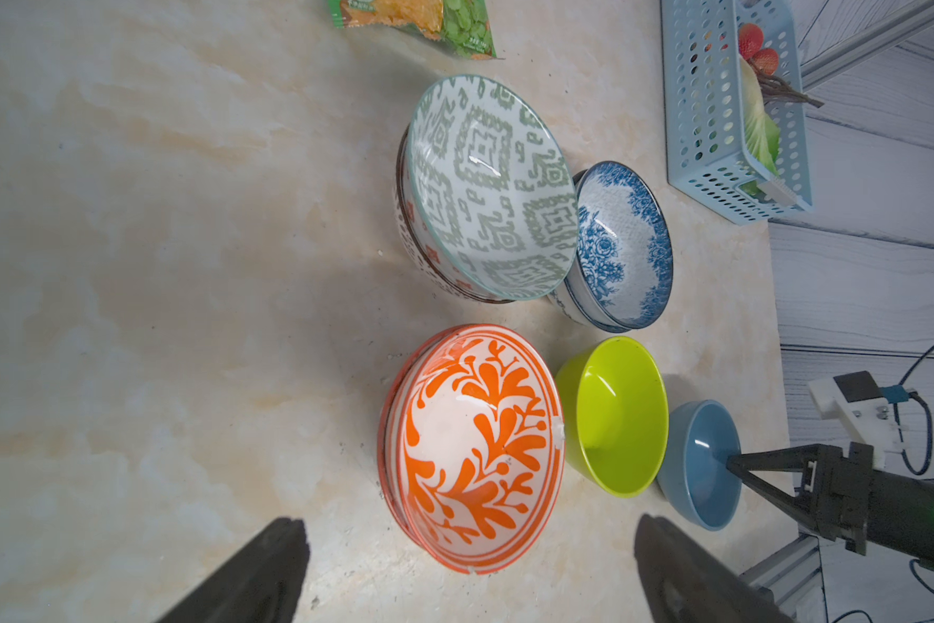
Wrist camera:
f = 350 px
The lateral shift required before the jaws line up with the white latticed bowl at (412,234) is 2 centimetres to the left.
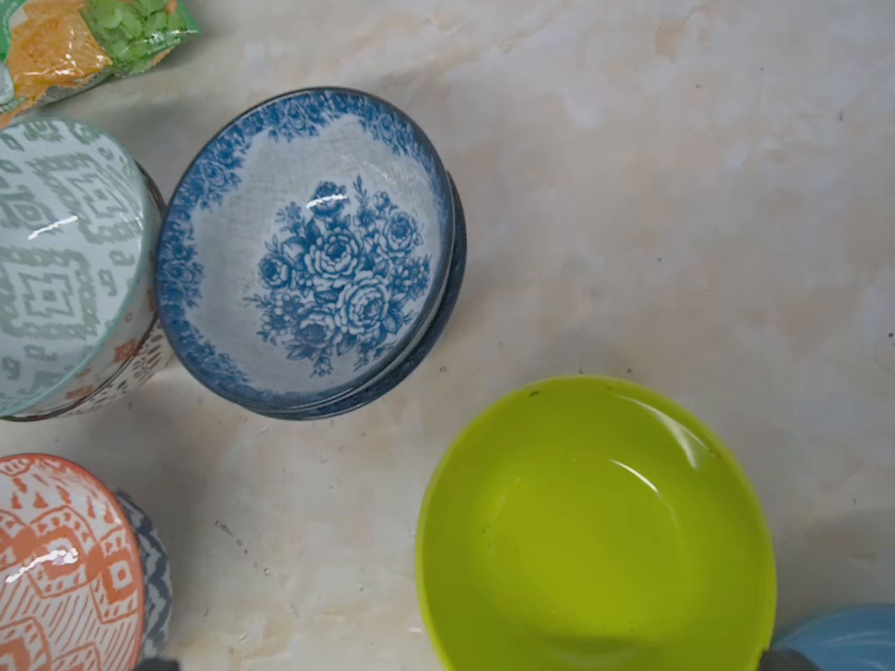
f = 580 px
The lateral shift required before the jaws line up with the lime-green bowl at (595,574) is 5 centimetres to the right.
